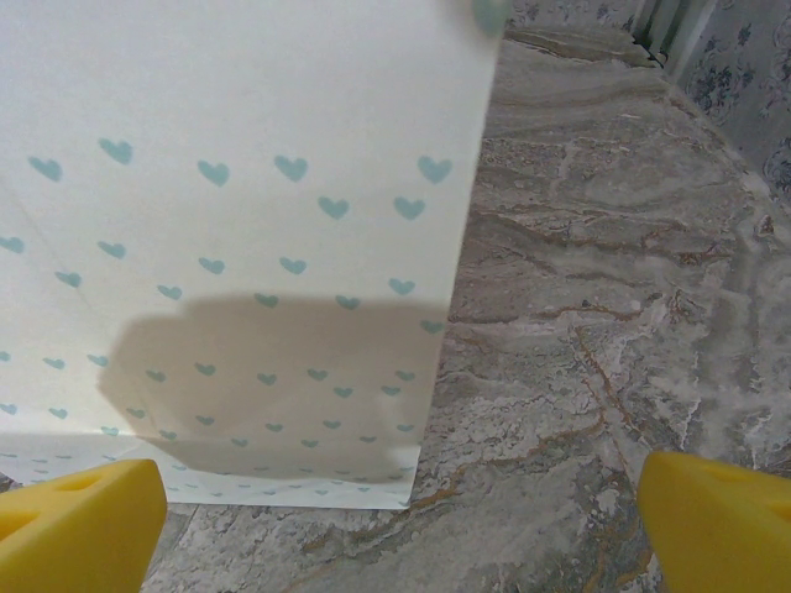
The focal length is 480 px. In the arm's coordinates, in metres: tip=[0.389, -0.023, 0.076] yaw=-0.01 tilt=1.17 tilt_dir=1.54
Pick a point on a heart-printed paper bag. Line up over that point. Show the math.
Heart-printed paper bag: pixel (236, 247)
Going straight down, the gripper lands at: (396, 558)
Gap right in the image ≈ -0.022 m
Gap up in the image ≈ 0.009 m
Image right, in the arm's axes = (cos(yaw), sin(yaw)) = (cos(-0.01), sin(-0.01)) = (1.000, -0.010)
Image up, in the arm's axes = (-sin(yaw), cos(yaw)) = (0.010, 1.000)
Move = gap right × image right + gap up × image up = -0.022 × (1.000, -0.010) + 0.009 × (0.010, 1.000) = (-0.022, 0.009) m
New position = tip + move = (0.389, -0.023) + (-0.022, 0.009) = (0.367, -0.014) m
Length of the move = √((-0.022)² + 0.009²) = 0.024 m
Lined up before the move (within 0.02 m)? 0.024 ≥ 0.02, so no
